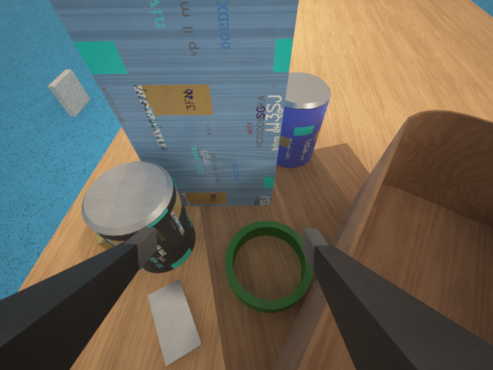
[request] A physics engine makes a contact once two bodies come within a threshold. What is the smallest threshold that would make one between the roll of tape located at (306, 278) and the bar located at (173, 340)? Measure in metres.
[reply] 0.045 metres.
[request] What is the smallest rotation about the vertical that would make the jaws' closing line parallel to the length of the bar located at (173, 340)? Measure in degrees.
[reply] 62 degrees.
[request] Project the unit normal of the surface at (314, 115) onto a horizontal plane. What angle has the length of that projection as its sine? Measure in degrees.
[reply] 90 degrees.
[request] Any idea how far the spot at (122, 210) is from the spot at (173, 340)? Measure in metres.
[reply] 0.134 metres.
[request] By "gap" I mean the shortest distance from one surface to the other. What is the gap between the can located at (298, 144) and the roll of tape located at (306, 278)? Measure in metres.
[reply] 0.100 metres.
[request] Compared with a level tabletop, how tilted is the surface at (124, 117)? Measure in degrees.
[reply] 90 degrees.
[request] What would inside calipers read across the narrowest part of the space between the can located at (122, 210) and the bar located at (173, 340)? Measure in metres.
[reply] 0.014 metres.
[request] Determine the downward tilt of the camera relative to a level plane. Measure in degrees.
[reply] 54 degrees.
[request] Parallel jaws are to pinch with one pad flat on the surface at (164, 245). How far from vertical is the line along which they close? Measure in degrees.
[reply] 90 degrees.
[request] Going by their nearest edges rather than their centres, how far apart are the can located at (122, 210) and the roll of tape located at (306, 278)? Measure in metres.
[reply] 0.042 metres.
